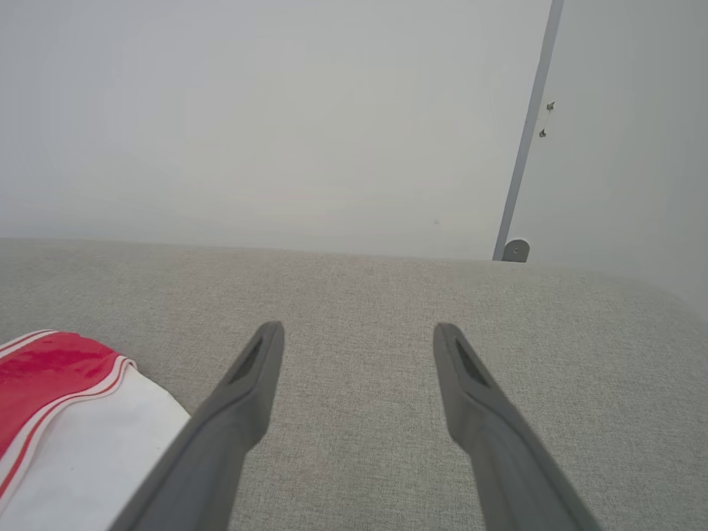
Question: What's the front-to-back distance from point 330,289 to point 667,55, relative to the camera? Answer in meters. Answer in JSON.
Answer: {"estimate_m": 0.120}

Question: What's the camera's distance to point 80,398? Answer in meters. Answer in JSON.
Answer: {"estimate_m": 0.247}

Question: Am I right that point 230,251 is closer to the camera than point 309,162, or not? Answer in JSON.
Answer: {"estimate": true}

